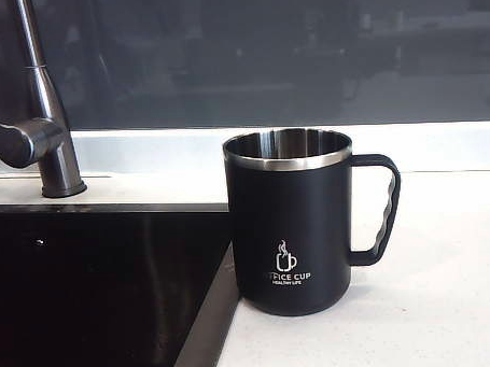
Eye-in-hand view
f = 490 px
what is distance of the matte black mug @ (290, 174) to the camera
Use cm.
28.4 cm

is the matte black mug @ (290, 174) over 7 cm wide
yes

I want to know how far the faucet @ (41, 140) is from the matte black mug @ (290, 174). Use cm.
34.7 cm

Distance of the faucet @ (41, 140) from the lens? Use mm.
508 mm

